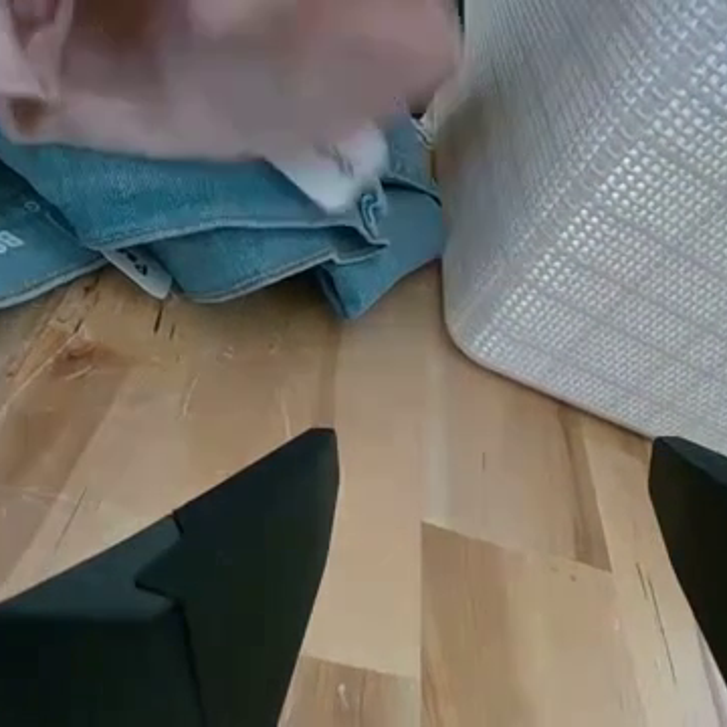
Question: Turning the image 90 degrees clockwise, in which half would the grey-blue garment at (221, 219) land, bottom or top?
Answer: Top.

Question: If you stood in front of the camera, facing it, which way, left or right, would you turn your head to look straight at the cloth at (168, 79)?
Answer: Right.

